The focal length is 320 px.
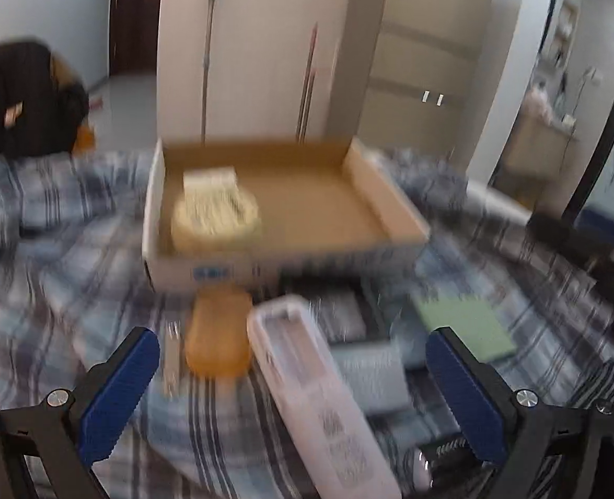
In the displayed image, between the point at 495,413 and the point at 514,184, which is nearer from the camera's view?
the point at 495,413

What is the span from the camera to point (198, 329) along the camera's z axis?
0.19m

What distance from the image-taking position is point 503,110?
1410 millimetres

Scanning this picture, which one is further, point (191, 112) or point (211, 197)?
point (191, 112)

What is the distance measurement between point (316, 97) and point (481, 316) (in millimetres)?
1612

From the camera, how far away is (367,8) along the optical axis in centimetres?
107.9

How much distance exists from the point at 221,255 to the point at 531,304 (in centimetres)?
32.5

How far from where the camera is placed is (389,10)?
3.133 ft

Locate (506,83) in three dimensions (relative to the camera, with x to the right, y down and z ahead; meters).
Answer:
(1.070, -0.861, 1.293)

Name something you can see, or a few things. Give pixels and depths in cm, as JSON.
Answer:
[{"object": "white remote", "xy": [325, 406], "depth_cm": 15.5}]

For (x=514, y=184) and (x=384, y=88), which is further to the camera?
(x=514, y=184)

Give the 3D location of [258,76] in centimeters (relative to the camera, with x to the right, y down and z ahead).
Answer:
(-24.4, -88.9, 147.0)

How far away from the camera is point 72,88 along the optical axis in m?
0.94

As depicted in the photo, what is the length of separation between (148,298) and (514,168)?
2.16 m

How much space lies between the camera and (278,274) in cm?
24.4

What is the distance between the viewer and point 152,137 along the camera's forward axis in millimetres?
1995

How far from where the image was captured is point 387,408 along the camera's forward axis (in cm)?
17.5

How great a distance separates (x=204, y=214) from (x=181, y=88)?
5.049ft
